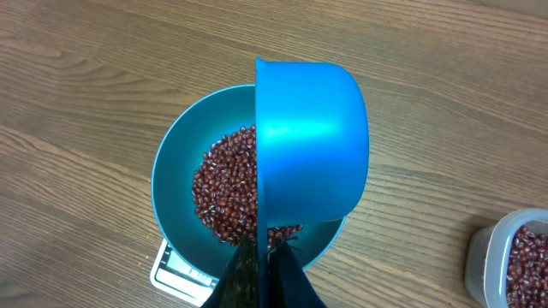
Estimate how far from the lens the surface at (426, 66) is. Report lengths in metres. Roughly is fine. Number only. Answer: 0.36
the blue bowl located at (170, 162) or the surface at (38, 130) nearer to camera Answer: blue bowl located at (170, 162)
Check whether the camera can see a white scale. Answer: yes
